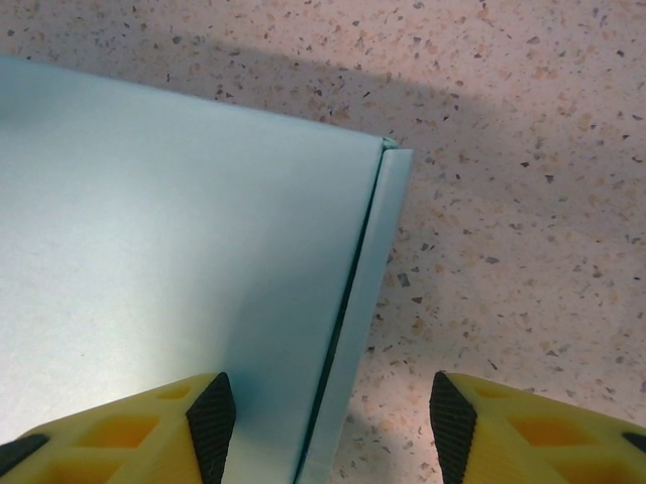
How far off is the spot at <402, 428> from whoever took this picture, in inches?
5

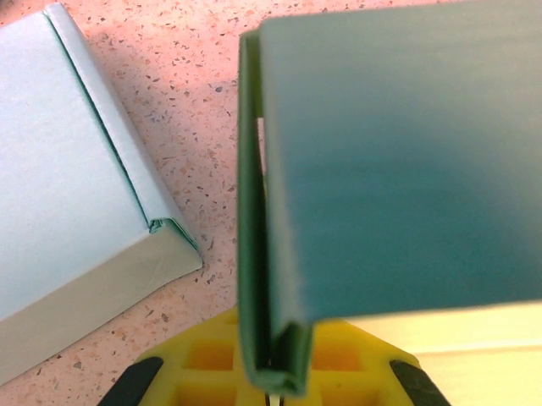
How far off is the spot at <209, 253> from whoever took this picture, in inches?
5

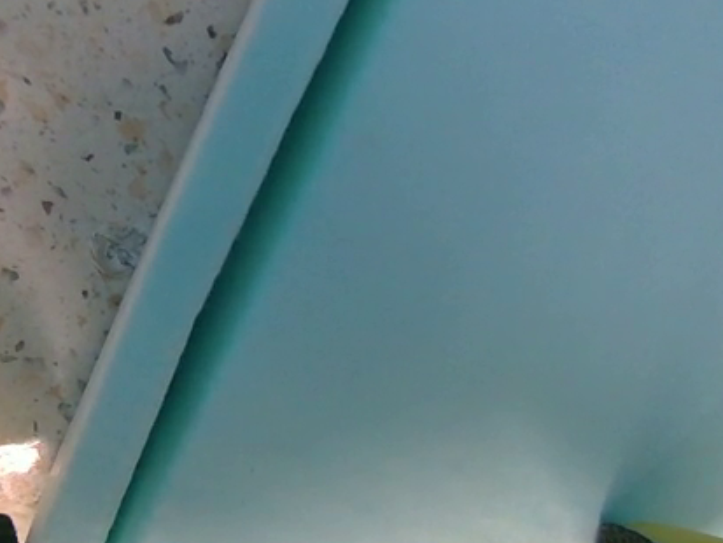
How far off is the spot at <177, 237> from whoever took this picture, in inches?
3

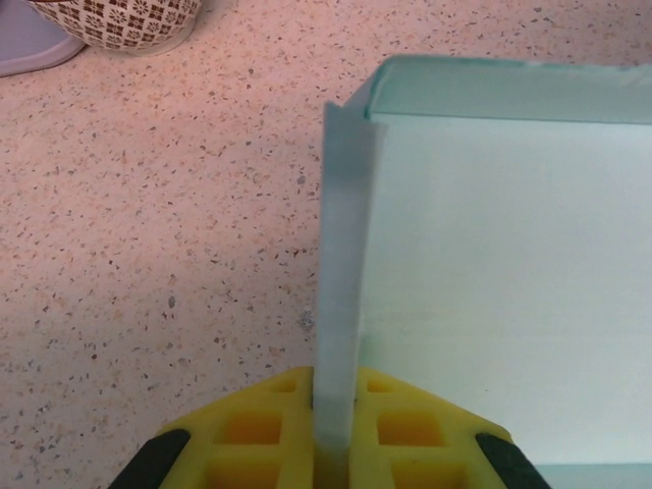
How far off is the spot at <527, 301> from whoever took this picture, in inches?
4

